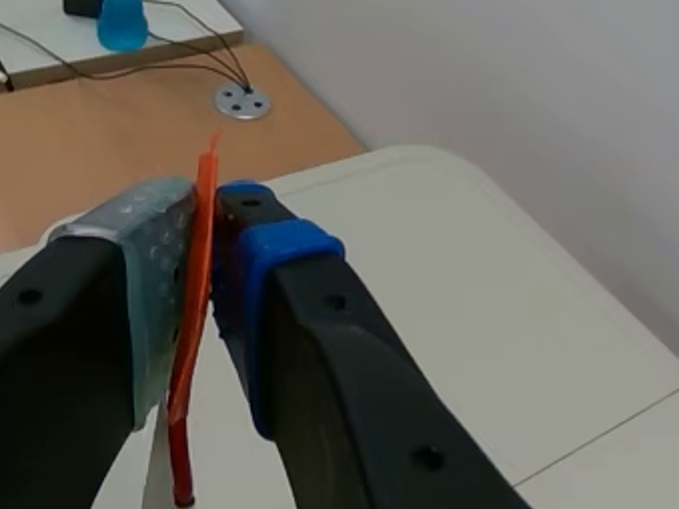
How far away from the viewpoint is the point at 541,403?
496 millimetres

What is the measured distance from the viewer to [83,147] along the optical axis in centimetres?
88.4

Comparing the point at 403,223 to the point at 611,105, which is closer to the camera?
the point at 403,223

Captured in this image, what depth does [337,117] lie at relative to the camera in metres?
1.011

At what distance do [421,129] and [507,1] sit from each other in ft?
0.644

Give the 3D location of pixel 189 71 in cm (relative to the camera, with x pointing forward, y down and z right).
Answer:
(102.0, -24.4, -20.0)

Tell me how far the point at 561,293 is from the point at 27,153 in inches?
23.91

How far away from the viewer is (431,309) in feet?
1.740

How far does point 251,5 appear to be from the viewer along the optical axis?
1101mm

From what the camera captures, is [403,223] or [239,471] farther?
[403,223]

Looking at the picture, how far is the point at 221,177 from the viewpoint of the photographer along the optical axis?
0.896 meters

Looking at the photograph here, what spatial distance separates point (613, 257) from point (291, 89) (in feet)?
1.614

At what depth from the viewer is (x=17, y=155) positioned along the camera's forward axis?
2.809 ft

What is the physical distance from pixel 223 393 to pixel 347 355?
0.388 m

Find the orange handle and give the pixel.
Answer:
[191, 335]

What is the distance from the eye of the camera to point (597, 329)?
54.5cm

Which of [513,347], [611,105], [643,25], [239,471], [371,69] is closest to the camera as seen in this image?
[239,471]

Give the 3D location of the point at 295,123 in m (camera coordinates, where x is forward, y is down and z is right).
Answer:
(0.986, -0.167, -0.056)
